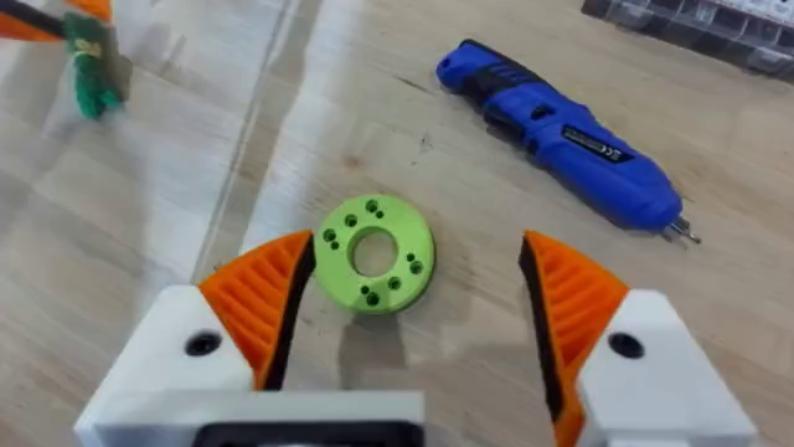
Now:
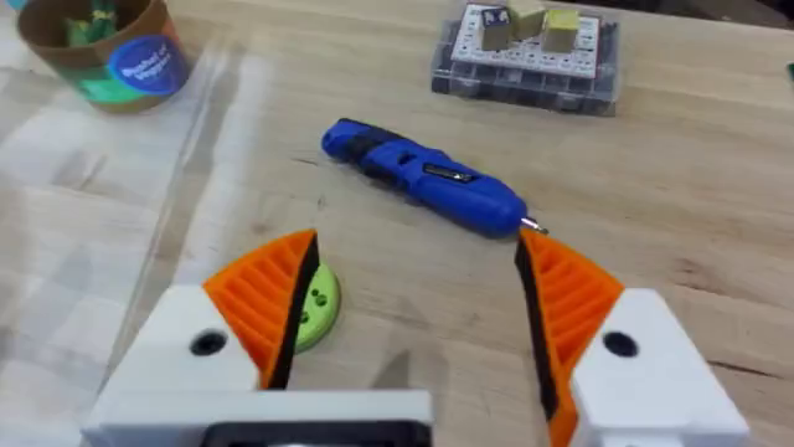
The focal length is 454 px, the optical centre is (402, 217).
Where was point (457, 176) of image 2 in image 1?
moved
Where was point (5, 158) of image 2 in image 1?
out of view
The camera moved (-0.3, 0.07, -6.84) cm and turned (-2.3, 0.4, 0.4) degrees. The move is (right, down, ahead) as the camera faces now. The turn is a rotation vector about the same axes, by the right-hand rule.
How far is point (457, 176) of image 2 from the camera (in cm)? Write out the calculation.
Same point in image 1: it moved, so can't triangulate
Depth ≈ 33.4 cm
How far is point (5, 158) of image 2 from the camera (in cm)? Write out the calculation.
Same point in image 1: out of view, so can't triangulate
Depth ≈ 41.9 cm
